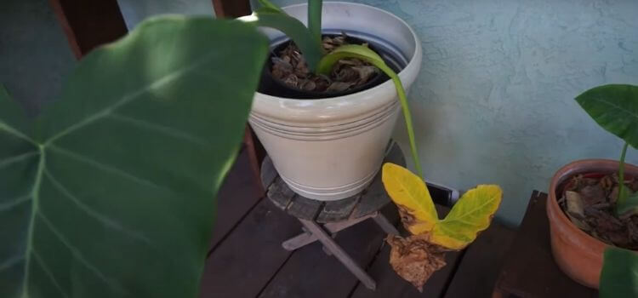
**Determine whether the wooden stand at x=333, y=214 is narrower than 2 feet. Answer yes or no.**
yes

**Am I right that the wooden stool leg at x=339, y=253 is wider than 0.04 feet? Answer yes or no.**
yes

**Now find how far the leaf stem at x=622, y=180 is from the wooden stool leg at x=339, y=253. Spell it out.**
two feet

